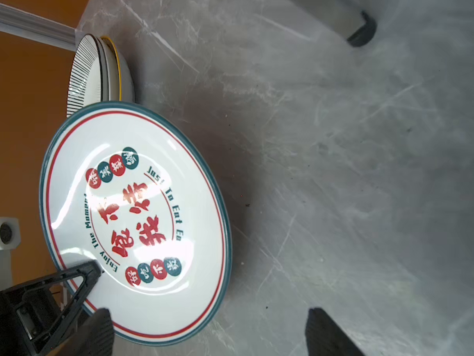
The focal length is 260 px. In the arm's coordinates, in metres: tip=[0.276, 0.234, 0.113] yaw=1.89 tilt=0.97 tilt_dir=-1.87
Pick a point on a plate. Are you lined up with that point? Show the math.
Plate: pixel (139, 220)
Spot straight below the gripper: (345, 267)
Offset right in the picture ≈ -0.150 m
Offset up in the picture ≈ 0.016 m
Picture right, in the arm's axes = (cos(yaw), sin(yaw)) = (cos(1.89), sin(1.89)) = (-0.314, 0.949)
Picture up, in the arm's axes = (-sin(yaw), cos(yaw)) = (-0.949, -0.314)
Move = offset right * picture right + offset up * picture up = -0.150 * (-0.314, 0.949) + 0.016 * (-0.949, -0.314) = (0.032, -0.147) m
Target = tip + move = (0.276, 0.234) + (0.032, -0.147) = (0.308, 0.087) m
Distance to move = sqrt(0.032^2 + (-0.147)^2) = 0.150 m
Lined up (within 0.02 m)? 0.150 >= 0.02, so no
